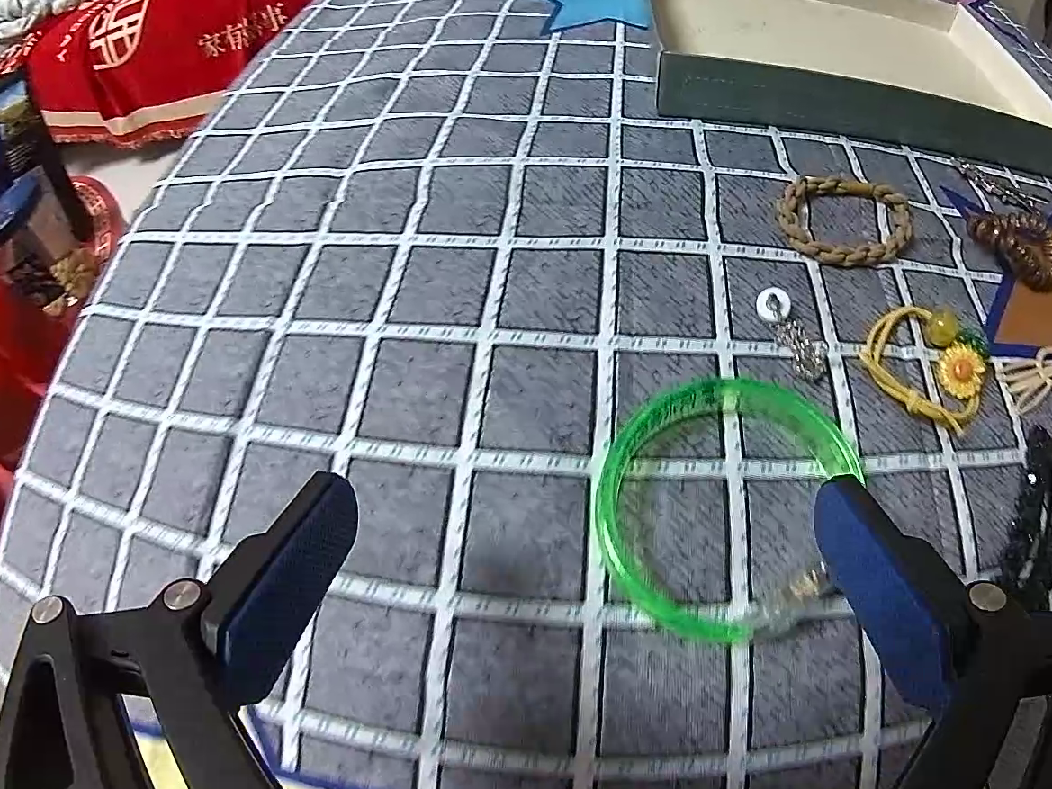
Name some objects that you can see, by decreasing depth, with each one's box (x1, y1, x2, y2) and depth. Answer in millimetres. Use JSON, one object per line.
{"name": "brown braided bracelet", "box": [775, 176, 913, 267], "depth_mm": 199}
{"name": "silver chain necklace", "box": [756, 287, 828, 383], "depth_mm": 186}
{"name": "yellow flower hair tie", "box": [859, 306, 987, 435], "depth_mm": 166}
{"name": "green bracelet", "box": [593, 378, 863, 644], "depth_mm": 154}

